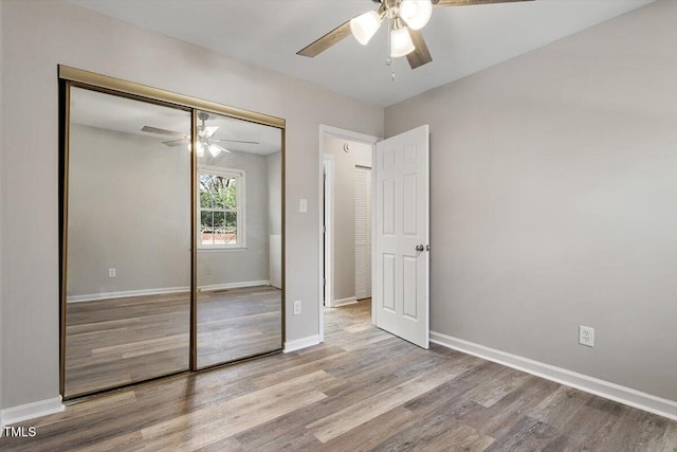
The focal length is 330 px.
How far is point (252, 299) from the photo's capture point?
2.91 meters

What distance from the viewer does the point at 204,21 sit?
2.23 metres

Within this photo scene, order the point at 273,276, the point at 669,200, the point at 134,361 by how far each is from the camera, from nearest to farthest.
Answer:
the point at 669,200
the point at 134,361
the point at 273,276

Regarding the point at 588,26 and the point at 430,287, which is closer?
the point at 588,26

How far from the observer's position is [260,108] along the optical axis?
286cm

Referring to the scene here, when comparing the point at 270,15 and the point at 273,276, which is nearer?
the point at 270,15

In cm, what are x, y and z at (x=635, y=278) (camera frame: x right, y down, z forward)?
(189, 34, 209)

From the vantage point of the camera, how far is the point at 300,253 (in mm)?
3104

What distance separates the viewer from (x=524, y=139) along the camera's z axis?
261 cm

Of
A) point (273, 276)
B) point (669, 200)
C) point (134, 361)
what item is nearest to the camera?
point (669, 200)

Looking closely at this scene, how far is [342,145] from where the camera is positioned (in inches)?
184

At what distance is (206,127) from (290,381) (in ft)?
6.74

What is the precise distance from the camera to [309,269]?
316cm

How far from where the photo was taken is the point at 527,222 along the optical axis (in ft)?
8.50

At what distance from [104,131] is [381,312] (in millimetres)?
2956

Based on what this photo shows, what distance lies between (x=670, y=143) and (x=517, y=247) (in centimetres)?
110

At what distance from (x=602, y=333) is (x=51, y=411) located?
352 cm

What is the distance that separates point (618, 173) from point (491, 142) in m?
0.93

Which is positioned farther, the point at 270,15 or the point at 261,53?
the point at 261,53

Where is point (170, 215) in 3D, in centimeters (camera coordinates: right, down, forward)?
(-127, -8, 249)

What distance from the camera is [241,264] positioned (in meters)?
2.84

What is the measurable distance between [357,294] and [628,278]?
330 centimetres

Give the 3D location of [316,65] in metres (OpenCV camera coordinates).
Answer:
(-0.19, -1.37, 2.81)
